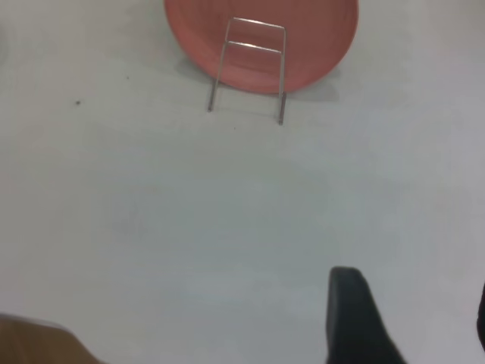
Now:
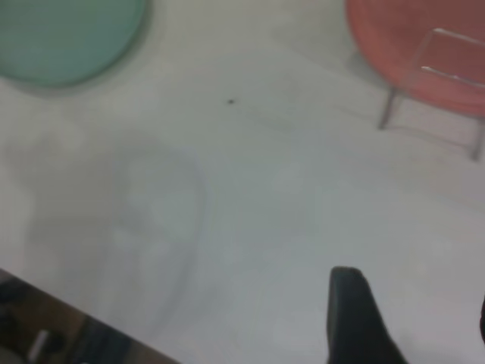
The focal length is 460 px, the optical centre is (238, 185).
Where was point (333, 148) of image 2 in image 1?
[174, 128]
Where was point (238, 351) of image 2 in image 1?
[113, 299]
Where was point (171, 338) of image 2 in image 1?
[46, 303]
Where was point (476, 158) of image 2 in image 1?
[281, 123]
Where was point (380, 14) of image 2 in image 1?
[194, 24]
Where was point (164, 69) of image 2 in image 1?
[12, 81]
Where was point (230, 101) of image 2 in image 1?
[76, 102]
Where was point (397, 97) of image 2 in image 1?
[218, 88]
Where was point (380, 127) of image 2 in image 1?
[208, 110]
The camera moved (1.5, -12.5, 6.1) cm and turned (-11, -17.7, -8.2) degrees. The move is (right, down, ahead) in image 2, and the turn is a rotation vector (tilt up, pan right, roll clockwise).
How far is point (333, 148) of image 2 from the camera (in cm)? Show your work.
In image 1: (174, 128)
Lens distortion: small
With the camera's turn undone = (174, 128) rotated by (11, 17.7, 8.2) degrees = (334, 35)
Parallax in y = 35 − 148 = -113 px
Pixels from centre = 35 − 185 = -150 px
Depth = (focal length × move down − pixels from centre × move ahead) ÷ parallax = (460 × (-12.5) − (-150) × 6.1) ÷ (-113) = (-5750 − (-915)) ÷ (-113) = -4835 ÷ (-113) = 42.8 cm
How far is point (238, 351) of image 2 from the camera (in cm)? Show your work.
In image 1: (113, 299)
Lens distortion: small
With the camera's turn undone = (113, 299) rotated by (11, 17.7, 8.2) degrees = (251, 198)
Parallax in y = 198 − 351 = -153 px
Pixels from centre = 198 − 185 = 13 px
Depth = (focal length × move down − pixels from centre × move ahead) ÷ parallax = (460 × (-12.5) − 13 × 6.1) ÷ (-153) = (-5750 − 79.3) ÷ (-153) = -5829.3 ÷ (-153) = 38.1 cm
